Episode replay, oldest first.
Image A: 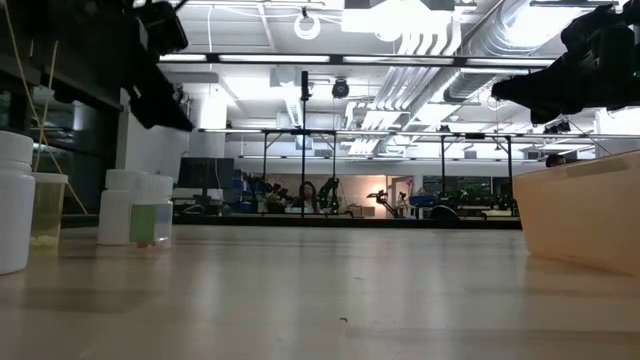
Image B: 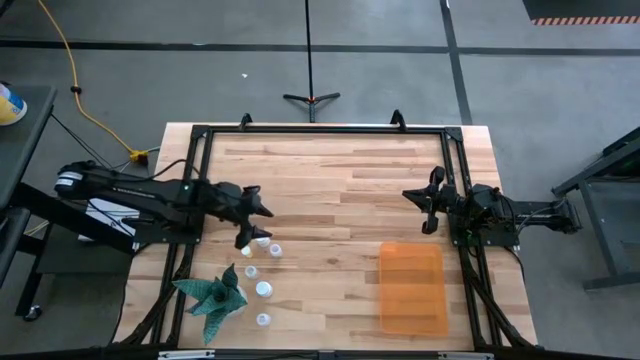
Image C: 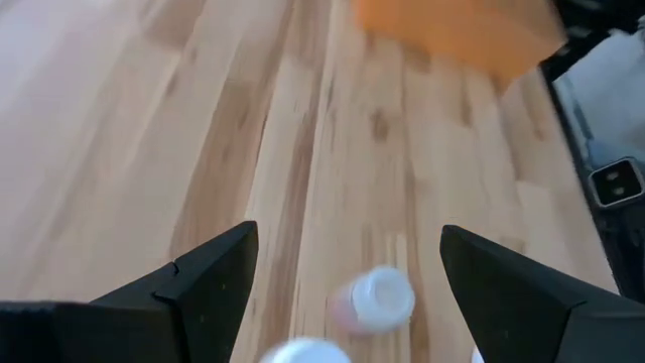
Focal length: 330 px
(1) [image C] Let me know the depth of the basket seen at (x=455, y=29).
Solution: 14.7 inches.
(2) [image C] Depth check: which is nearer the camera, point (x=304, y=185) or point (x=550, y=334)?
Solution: Point (x=550, y=334).
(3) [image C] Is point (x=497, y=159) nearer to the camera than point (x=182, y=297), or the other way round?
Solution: Point (x=182, y=297).
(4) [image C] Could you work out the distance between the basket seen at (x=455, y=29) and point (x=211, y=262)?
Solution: 15.6 inches.
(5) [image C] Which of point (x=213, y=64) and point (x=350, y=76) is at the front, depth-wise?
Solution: Point (x=213, y=64).
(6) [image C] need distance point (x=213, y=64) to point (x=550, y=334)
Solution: 12.3 inches.
